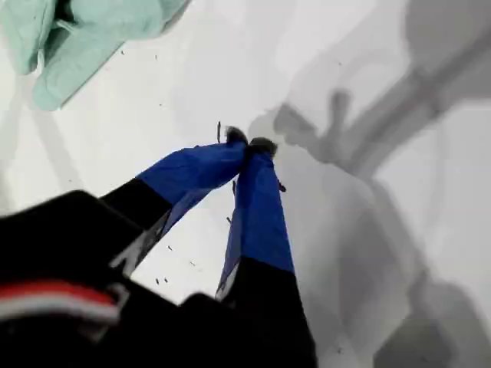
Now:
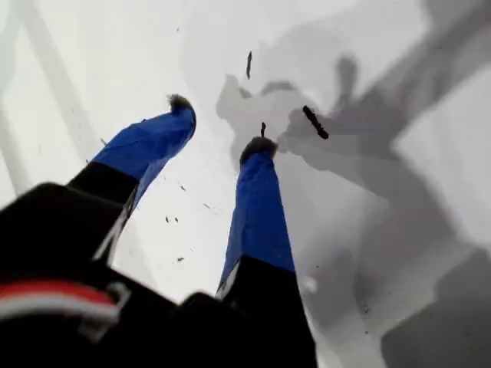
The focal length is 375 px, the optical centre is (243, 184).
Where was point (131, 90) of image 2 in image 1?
[127, 169]
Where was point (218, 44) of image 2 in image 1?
[193, 123]
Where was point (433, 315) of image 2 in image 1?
[400, 337]
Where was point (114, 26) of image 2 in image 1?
[111, 119]
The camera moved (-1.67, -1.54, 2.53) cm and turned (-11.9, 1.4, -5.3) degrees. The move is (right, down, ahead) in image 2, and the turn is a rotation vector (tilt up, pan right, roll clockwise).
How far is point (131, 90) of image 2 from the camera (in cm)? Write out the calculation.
In image 1: (127, 169)
Lens distortion: small
Corrected for the turn = (127, 169) rotated by (11.9, -1.4, 5.3) degrees = (118, 77)
Disparity in x = 118 − 131 = -13 px
Pixels from centre = 118 − 243 = -125 px
Depth = (focal length × move right − pixels from centre × move ahead) / disparity = (375 × (-1.67) − (-125) × 2.53) / (-13) = (-626.25 − (-316.25)) / (-13) = -310 / (-13) = 23.8 cm
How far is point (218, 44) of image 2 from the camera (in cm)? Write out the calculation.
In image 1: (193, 123)
Lens distortion: small
Corrected for the turn = (193, 123) rotated by (11.9, -1.4, 5.3) degrees = (190, 34)
Disparity in x = 190 − 218 = -28 px
Pixels from centre = 190 − 243 = -53 px
Depth = (focal length × move right − pixels from centre × move ahead) / disparity = (375 × (-1.67) − (-53) × 2.53) / (-28) = (-626.25 − (-134.09)) / (-28) = -492.16 / (-28) = 17.6 cm
